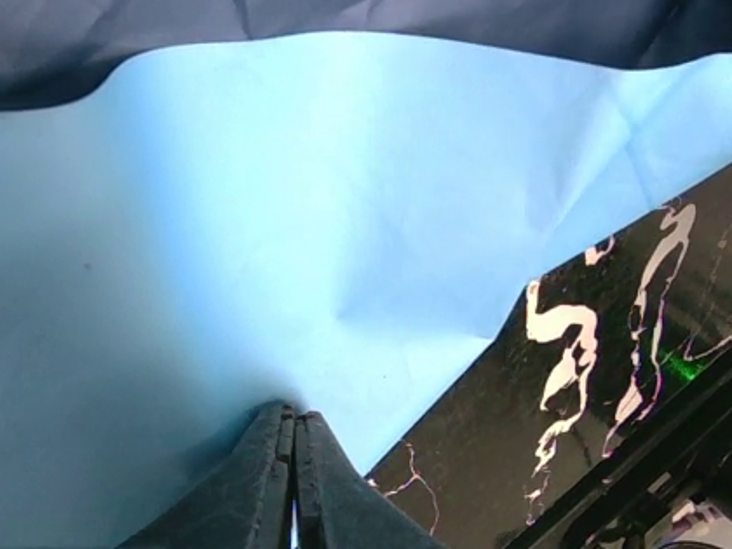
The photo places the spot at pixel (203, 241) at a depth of eleven centimetres.
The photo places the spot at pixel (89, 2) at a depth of nine centimetres.
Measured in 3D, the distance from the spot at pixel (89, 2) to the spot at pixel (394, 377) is nine centimetres.
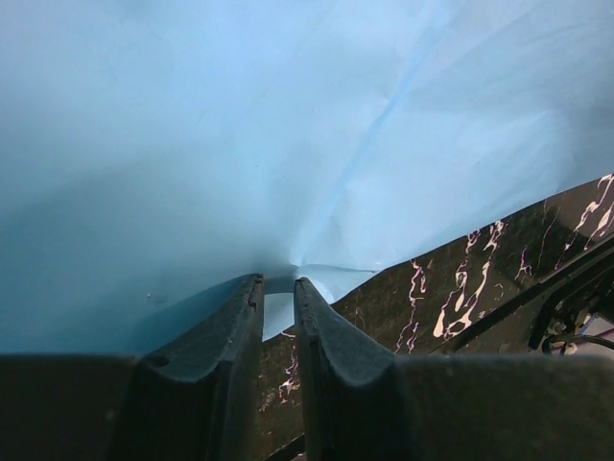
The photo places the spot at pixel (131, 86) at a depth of nine centimetres.
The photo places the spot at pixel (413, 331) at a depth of twenty-four centimetres.
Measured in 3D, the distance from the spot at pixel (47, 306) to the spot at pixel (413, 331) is nineteen centimetres.
